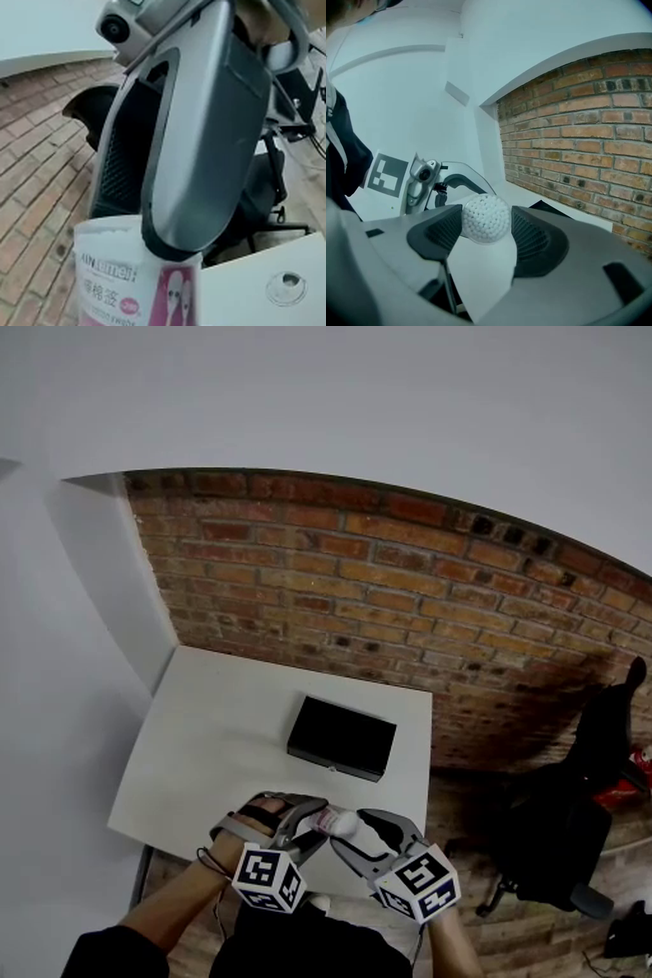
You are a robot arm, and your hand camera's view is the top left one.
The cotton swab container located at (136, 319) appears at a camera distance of 2.4in.
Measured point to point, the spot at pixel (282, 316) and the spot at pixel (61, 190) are 27.2in apart.
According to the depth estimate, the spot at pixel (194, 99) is 2.7in from the camera.
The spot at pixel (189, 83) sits 3.0in from the camera.
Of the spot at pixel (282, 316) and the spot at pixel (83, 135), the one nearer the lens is the spot at pixel (282, 316).
